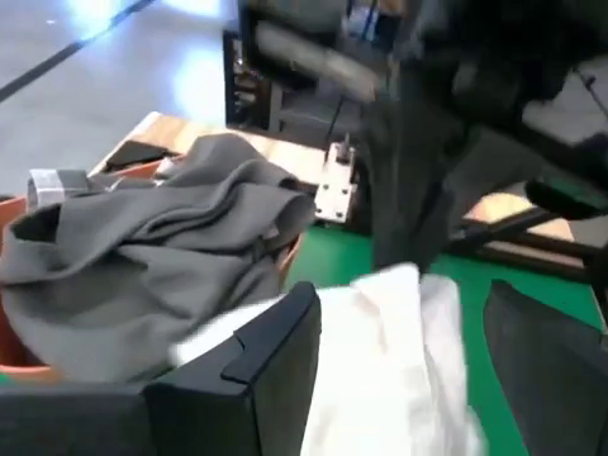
1. How far to the side of the end effector does the light grey towel at (x=129, y=261) lie (mm)? Roughly is fine.
Estimate: 208 mm left.
2. how far is the light grey towel at (x=129, y=261) in front of gripper along the direction its pointing
Report lengths in mm. Roughly is fine.
218 mm from the fingertips.
